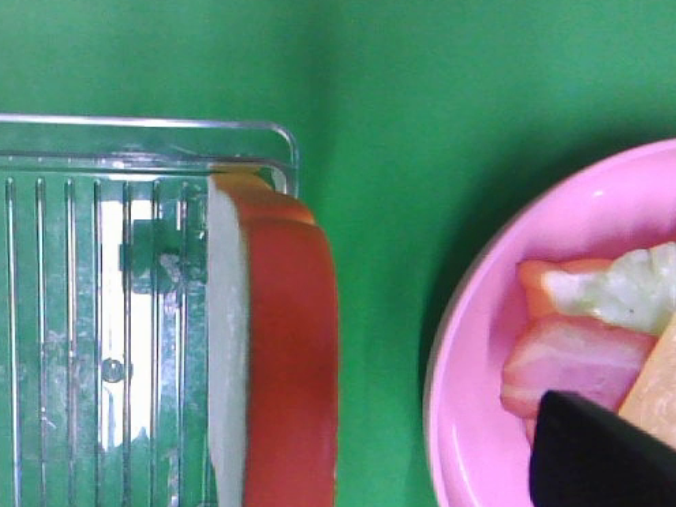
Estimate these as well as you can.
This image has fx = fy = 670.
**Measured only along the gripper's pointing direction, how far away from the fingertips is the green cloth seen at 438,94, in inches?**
6.7 inches

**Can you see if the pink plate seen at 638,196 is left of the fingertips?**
nope

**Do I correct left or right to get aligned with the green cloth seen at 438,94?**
right

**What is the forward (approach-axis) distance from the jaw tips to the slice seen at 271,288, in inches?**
1.0 inches

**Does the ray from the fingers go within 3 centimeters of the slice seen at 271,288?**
yep

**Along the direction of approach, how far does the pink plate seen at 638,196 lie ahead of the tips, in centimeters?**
15.5 centimeters

